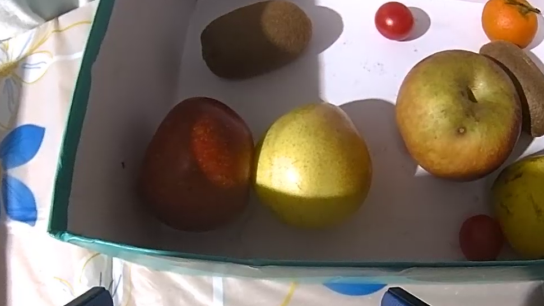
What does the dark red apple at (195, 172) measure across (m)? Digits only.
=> 0.052
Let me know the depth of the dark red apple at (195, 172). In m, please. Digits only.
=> 0.192
